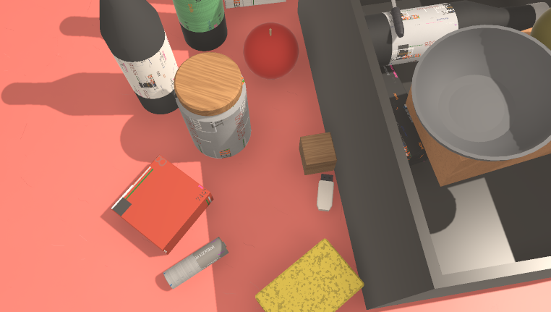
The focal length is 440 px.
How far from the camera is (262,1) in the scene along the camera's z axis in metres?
0.620

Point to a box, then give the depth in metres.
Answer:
(163, 203), 0.486 metres

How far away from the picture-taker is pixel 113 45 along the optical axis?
433mm

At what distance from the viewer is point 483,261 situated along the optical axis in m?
0.486

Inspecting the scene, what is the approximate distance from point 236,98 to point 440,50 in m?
0.194

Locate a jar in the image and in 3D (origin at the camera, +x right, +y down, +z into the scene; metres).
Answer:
(213, 103), at (-0.060, -0.050, 0.426)

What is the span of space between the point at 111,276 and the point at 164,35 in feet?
0.876

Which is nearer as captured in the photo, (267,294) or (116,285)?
(267,294)

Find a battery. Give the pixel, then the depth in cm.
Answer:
[195,263], 46.9 cm

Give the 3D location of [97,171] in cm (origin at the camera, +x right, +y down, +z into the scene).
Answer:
(-21.5, 1.9, 53.1)

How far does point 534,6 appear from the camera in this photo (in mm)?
512

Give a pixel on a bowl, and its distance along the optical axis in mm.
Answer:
(490,93), 407 mm

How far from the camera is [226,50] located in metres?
0.597

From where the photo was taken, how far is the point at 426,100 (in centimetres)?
40.4

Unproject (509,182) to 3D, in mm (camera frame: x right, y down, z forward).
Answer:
(274, 31, 521)

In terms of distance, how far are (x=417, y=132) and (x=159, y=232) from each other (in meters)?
0.308

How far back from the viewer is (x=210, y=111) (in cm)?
42.8

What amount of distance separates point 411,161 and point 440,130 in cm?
11.8

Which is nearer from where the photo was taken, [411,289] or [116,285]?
[411,289]

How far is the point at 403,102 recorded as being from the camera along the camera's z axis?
0.519m
